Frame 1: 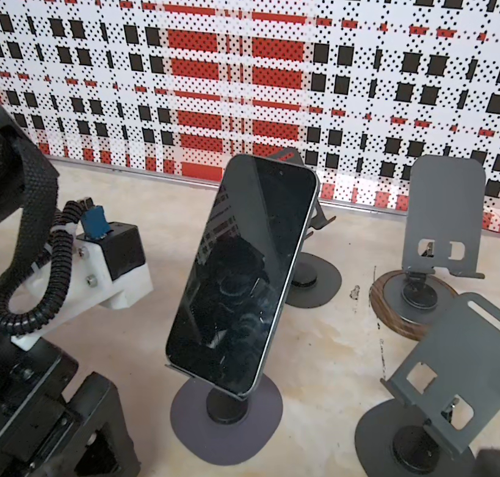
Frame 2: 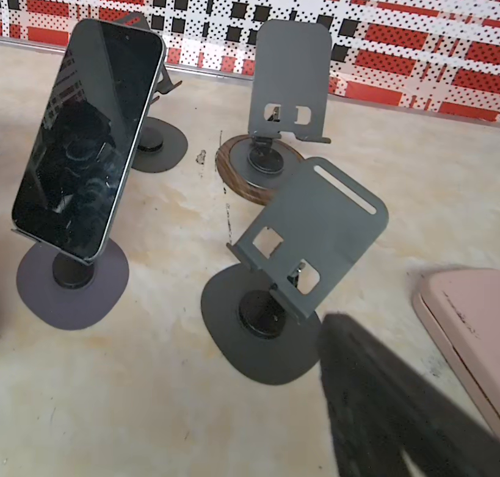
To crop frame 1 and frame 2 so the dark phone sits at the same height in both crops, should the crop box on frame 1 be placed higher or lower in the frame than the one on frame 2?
Lower.

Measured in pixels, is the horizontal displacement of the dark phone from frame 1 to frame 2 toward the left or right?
Left.

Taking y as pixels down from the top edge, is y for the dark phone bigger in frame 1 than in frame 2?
Yes.

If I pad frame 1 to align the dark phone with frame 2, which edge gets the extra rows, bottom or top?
Bottom.

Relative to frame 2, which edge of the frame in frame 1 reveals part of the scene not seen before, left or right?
Left.

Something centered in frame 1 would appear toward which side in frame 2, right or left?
Left.

